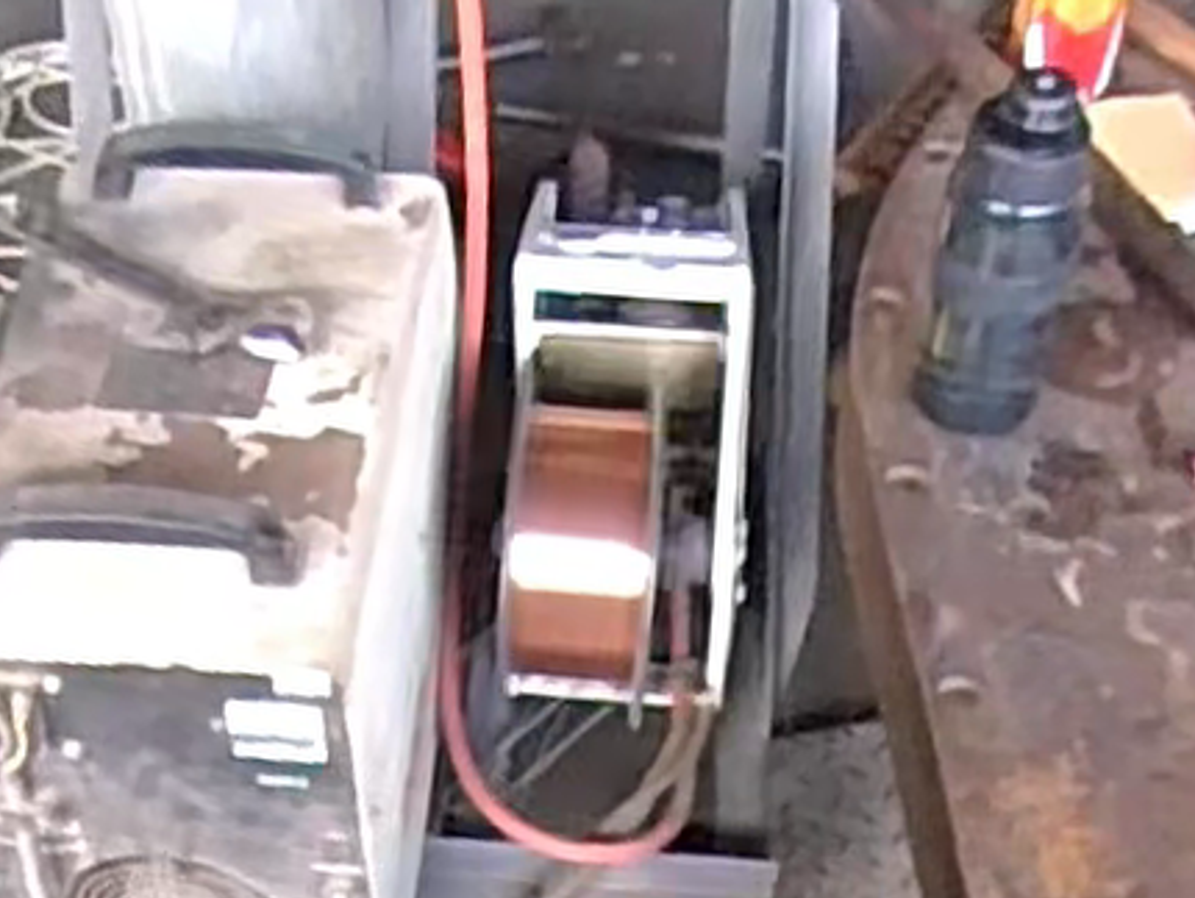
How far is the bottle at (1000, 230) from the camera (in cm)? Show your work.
Opposite edges: (1045, 68), (970, 434)
Physical size: about 22.6 cm
Apparent size = sqrt((1045 - 970)^2 + (434 - 68)^2) = 374 px
Focal length: about 1890 px
Distance from the camera = focal length * physical size / apparent size = 1890 * 22.6 / 374 = 114.2 cm
